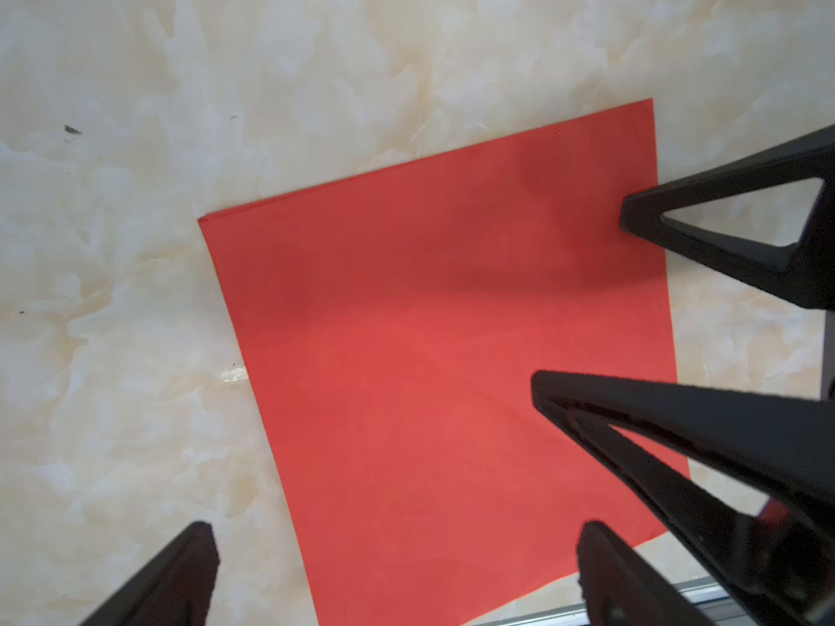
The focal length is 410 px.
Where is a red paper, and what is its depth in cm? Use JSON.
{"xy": [447, 273], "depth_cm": 17.8}
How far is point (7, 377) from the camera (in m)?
0.173
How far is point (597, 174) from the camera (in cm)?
17.5
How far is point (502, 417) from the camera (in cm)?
19.3
